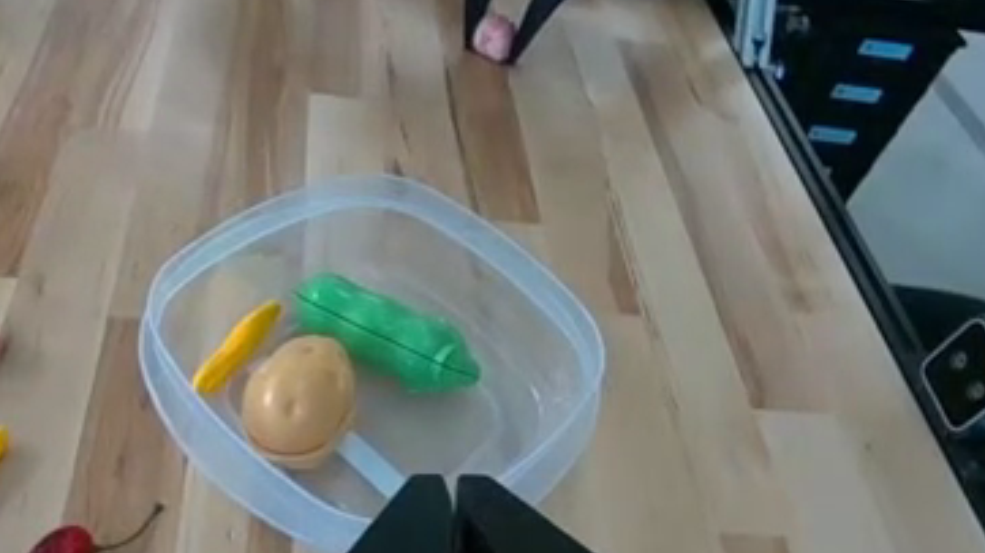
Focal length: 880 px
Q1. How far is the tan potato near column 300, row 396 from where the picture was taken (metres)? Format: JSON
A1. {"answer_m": 0.349}

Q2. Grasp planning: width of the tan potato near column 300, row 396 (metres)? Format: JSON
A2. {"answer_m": 0.046}

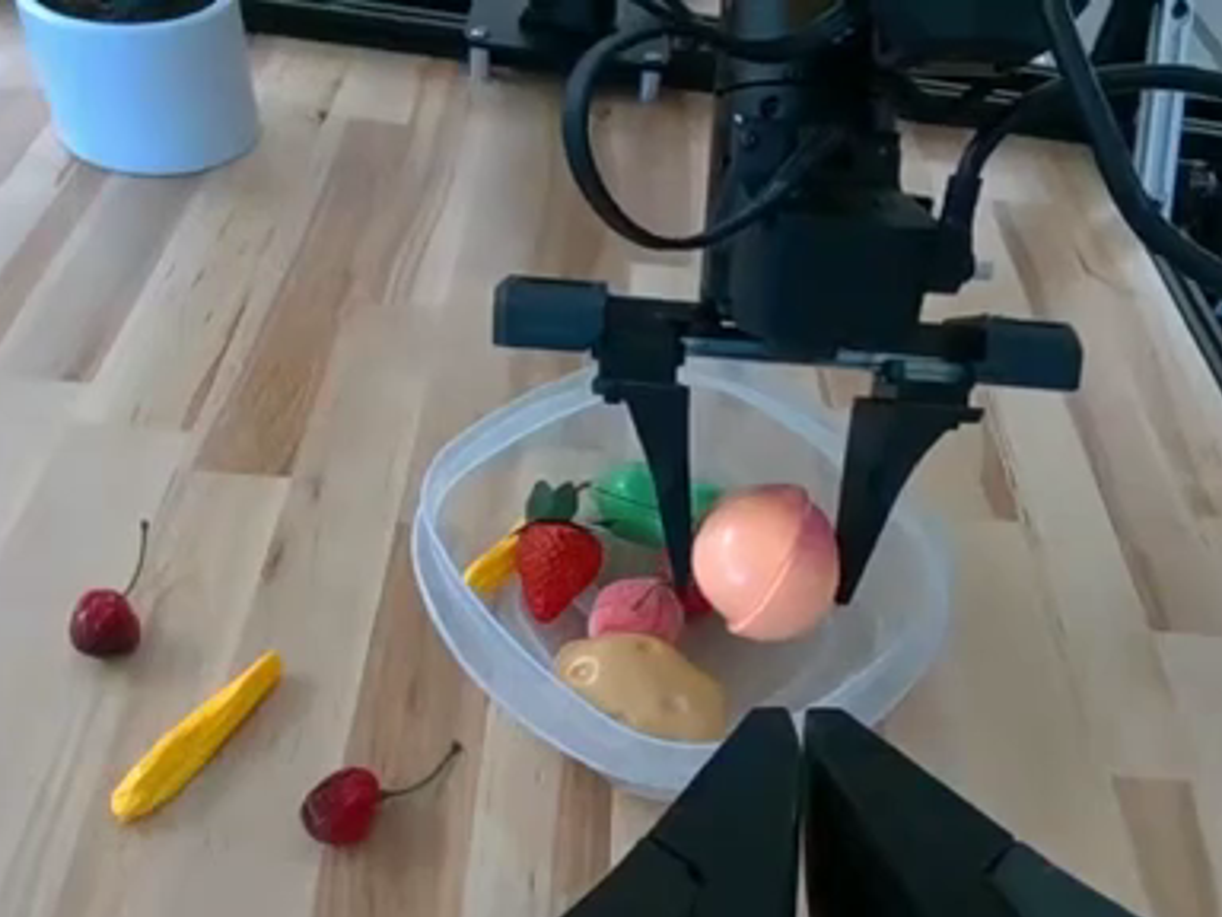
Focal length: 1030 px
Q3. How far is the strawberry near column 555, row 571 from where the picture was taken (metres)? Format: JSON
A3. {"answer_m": 0.364}

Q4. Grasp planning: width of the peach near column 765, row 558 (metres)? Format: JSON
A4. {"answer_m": 0.048}

